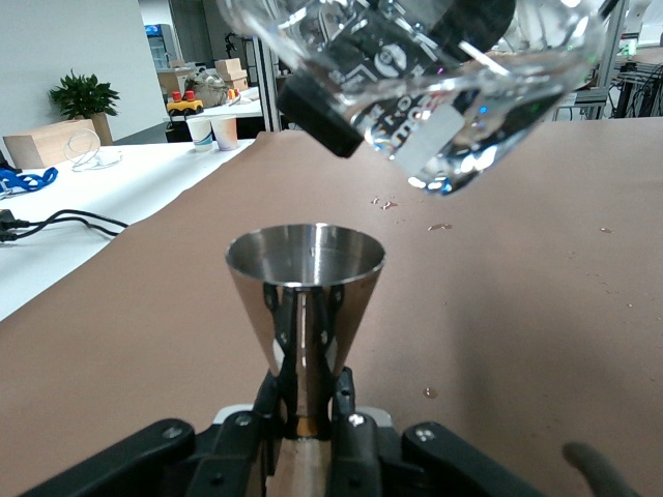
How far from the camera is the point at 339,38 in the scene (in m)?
0.166

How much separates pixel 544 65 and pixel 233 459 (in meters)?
0.178

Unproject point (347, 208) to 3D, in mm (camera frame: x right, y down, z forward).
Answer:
(20, -70, 635)

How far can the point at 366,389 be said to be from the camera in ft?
0.991

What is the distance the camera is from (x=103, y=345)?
14.69 inches

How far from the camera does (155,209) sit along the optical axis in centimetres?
71.3

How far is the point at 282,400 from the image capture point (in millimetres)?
142

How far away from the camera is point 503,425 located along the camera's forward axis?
266mm

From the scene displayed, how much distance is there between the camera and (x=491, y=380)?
0.989 ft

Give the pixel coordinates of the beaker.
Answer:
(435, 93)

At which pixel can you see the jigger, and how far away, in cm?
[307, 295], 9.8 cm

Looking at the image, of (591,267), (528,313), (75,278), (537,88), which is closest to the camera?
(537,88)

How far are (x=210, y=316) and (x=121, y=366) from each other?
0.295 feet

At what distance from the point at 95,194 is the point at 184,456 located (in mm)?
883

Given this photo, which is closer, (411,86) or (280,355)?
(280,355)

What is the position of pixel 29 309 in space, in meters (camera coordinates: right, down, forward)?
(-0.337, 0.062, 0.439)

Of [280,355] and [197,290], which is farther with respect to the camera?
[197,290]

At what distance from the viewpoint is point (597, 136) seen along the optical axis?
917 mm

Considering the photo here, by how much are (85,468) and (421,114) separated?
0.539 feet
